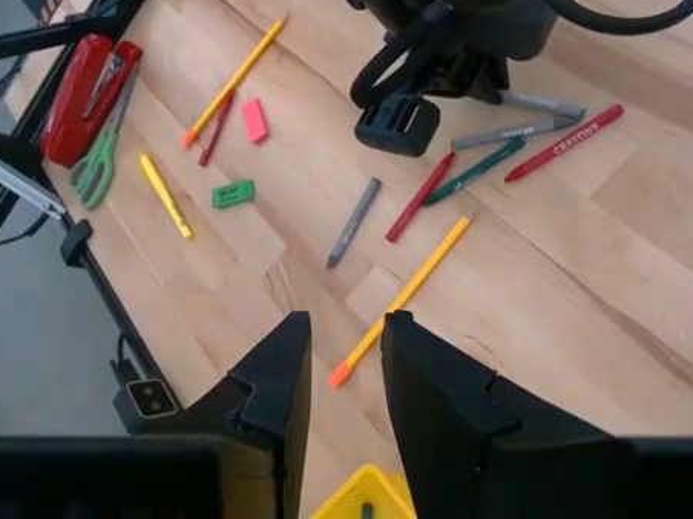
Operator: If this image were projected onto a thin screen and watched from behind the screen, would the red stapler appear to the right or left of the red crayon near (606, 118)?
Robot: right
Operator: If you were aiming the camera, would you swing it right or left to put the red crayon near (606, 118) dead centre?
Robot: right
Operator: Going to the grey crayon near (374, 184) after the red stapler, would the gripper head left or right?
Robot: right
